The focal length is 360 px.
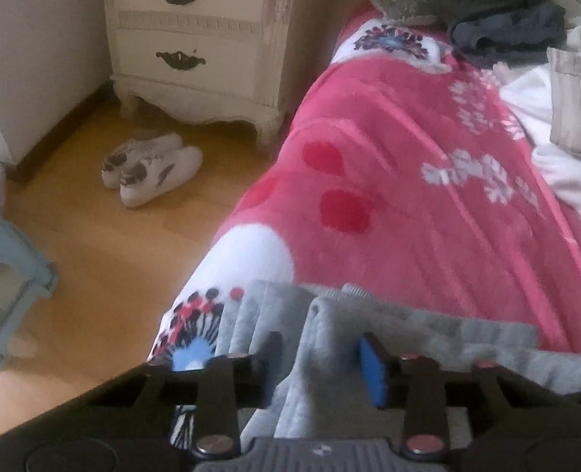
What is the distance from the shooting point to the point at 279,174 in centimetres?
33.5

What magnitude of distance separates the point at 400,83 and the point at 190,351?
1.328 ft

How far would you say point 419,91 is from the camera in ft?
1.407

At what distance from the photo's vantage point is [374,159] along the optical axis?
34.0cm

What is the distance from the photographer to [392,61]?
18.33 inches

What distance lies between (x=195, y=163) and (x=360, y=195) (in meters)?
0.709

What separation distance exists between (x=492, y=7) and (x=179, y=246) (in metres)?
0.852

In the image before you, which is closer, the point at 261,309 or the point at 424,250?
the point at 261,309

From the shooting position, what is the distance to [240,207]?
0.329 meters

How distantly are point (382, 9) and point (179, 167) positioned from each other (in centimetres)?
61.7

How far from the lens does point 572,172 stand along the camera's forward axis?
32.8 cm

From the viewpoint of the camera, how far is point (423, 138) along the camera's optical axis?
0.364m

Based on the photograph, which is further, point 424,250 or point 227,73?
point 227,73

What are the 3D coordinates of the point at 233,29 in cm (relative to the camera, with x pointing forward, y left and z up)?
(70.8, 13.6, 46.4)

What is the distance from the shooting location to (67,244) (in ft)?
2.580

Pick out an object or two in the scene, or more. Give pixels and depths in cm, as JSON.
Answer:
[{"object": "grey garment", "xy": [437, 332], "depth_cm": 20.2}, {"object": "pink floral blanket", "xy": [414, 198], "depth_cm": 31.8}, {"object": "white nightstand", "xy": [199, 26], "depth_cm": 72.2}]

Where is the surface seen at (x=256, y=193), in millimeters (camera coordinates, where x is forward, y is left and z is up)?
(328, 31, 39)

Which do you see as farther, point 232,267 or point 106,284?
point 106,284
